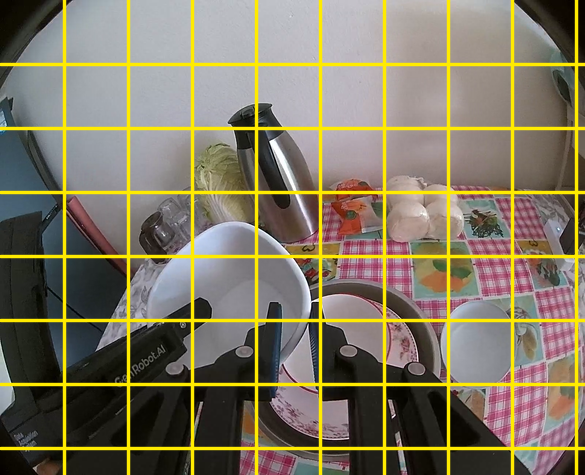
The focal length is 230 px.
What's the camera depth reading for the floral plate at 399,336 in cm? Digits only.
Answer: 23.3
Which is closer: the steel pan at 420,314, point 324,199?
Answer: steel pan at 420,314
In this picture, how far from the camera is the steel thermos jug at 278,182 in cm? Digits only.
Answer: 31.9
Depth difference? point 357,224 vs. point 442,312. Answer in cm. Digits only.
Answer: 13.3
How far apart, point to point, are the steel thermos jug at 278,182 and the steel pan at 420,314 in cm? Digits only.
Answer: 26.3
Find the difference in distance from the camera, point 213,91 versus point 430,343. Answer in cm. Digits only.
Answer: 22.0
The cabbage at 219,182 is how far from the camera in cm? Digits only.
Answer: 42.4
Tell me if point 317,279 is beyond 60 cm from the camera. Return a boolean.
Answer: False
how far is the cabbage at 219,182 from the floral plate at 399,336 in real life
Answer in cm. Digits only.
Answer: 41.2
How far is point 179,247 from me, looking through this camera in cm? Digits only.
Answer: 59.8
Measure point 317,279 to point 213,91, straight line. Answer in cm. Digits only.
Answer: 49.7
